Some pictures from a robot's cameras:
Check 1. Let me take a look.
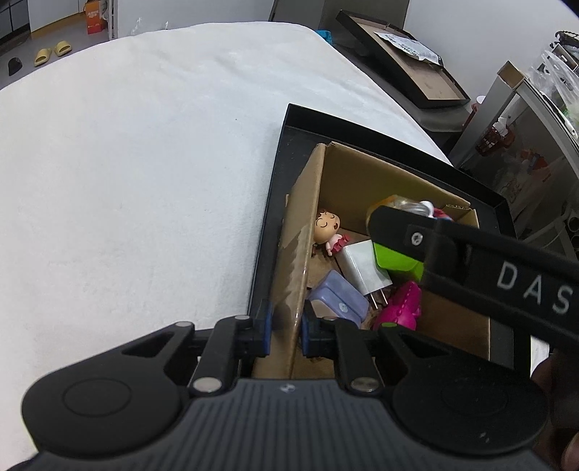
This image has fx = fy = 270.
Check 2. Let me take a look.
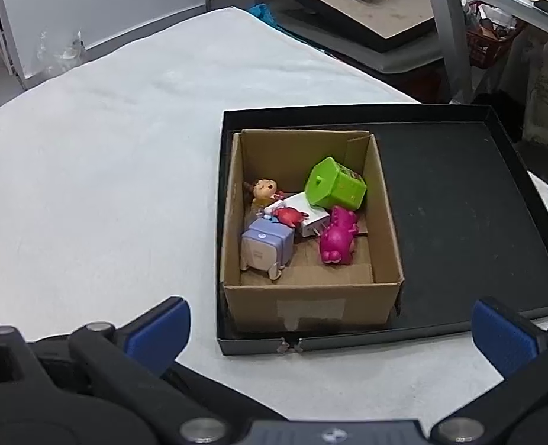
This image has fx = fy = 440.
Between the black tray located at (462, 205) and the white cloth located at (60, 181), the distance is fifty-three centimetres.
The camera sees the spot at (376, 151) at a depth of forty-three centimetres.
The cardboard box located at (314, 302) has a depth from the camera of thirty-five centimetres.
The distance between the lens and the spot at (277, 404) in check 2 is thirty-seven centimetres.
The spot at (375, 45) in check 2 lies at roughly seventy-seven centimetres from the camera.
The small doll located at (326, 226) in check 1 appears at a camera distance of twenty-one centimetres.
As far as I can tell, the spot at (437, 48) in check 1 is sixty-two centimetres from the camera.
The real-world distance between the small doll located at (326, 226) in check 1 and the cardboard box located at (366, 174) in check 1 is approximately five centimetres.
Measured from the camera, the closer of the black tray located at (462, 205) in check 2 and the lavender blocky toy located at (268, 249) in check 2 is the lavender blocky toy.
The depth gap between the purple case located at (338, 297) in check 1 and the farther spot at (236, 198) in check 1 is seven centimetres.
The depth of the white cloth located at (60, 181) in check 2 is fifty-five centimetres.
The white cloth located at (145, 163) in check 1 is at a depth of twenty-three centimetres.
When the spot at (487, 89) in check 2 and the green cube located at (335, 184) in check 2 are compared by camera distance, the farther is the spot at (487, 89) in check 2.
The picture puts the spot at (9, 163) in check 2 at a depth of fifty-eight centimetres.
